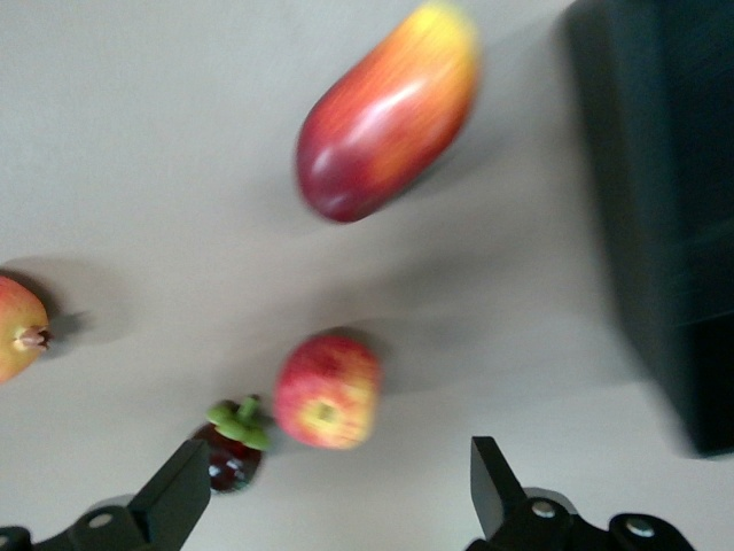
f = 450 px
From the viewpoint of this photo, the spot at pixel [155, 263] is 30.9 cm away.
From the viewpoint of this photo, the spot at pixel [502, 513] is 11.3 cm away.
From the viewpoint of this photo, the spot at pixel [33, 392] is 36.7 cm away.
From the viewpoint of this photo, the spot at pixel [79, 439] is 38.8 cm away.
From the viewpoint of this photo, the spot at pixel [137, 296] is 32.2 cm away.
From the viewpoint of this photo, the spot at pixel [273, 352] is 33.8 cm away.
